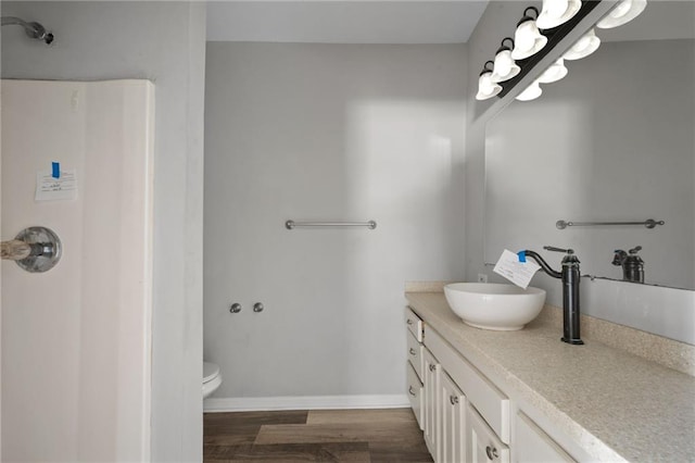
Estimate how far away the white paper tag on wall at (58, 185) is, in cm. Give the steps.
Edge pixels: (36, 185), (77, 185)
Real size ~ 13.0 cm
Size in the image = 77 - 36 = 41 px
Focal length ~ 350 px
Distance from the camera = focal length * real size / size in the image = 350 * 13.0 / 41 = 111.0 cm
